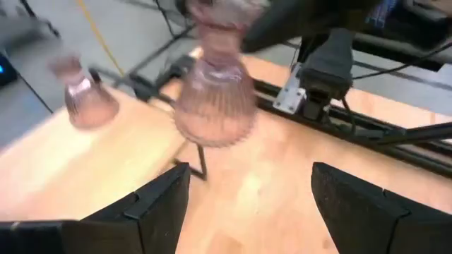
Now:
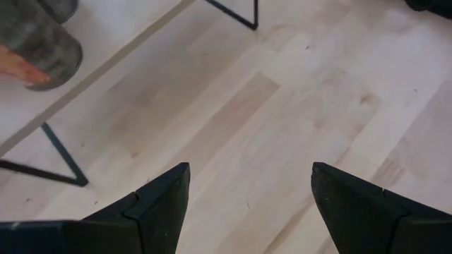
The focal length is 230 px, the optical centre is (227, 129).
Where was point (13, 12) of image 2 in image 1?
out of view
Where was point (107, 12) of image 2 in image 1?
hidden
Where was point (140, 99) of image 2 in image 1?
out of view
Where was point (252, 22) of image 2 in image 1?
[201, 172]
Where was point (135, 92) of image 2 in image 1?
out of view
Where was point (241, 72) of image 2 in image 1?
[198, 235]
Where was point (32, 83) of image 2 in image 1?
out of view
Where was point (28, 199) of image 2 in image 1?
out of view
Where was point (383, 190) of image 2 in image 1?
on the gripper
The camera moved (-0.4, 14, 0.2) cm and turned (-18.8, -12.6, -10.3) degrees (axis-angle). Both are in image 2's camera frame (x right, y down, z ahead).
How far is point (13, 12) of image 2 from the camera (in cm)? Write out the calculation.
Same point in image 1: out of view, so can't triangulate
Depth by eye ≈ 18.7 cm
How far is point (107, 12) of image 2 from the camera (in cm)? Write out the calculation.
Same point in image 1: hidden, so can't triangulate
Depth by eye ≈ 28.2 cm
